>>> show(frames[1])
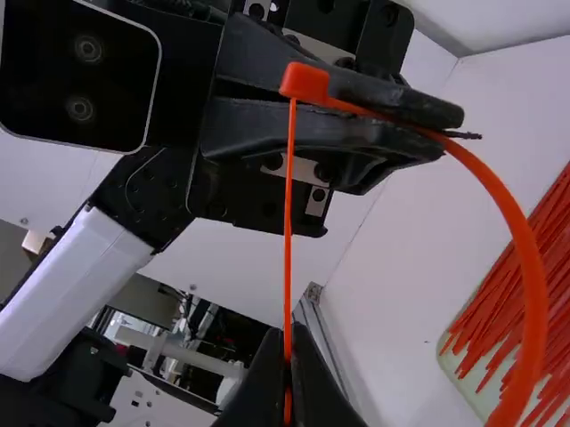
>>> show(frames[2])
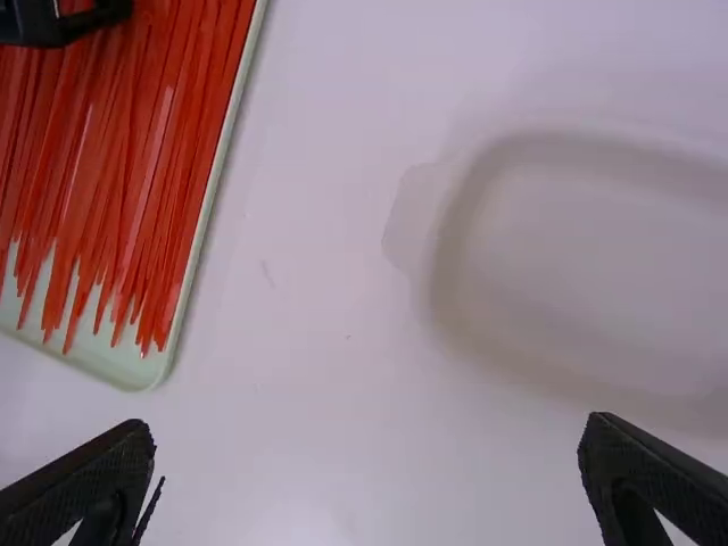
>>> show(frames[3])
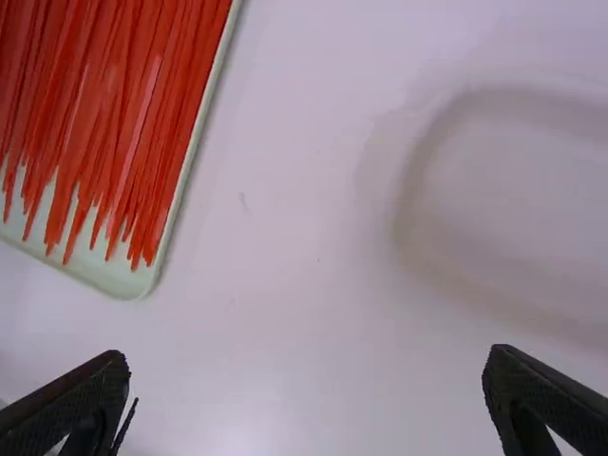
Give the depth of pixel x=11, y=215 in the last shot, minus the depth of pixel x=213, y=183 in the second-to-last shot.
48 millimeters

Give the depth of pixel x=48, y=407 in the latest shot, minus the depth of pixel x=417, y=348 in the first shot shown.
-453 millimeters

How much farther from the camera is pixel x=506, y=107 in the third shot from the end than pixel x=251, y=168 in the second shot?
255 millimeters

